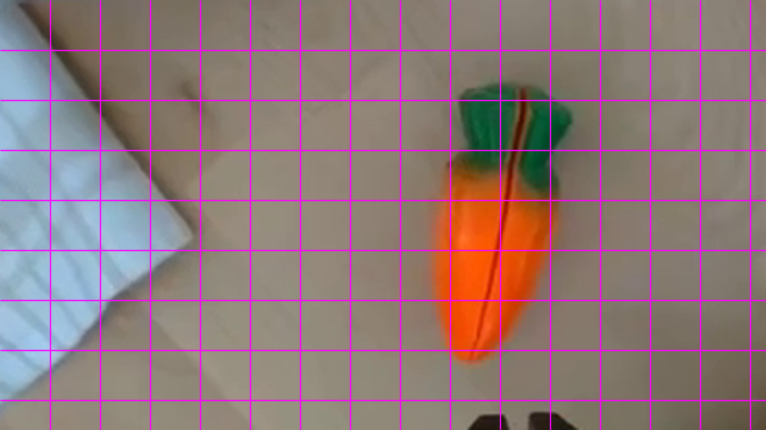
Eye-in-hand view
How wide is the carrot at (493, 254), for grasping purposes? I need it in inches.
1.4

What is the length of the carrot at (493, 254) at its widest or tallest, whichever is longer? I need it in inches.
3.4

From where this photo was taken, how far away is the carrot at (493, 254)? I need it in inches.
8.5

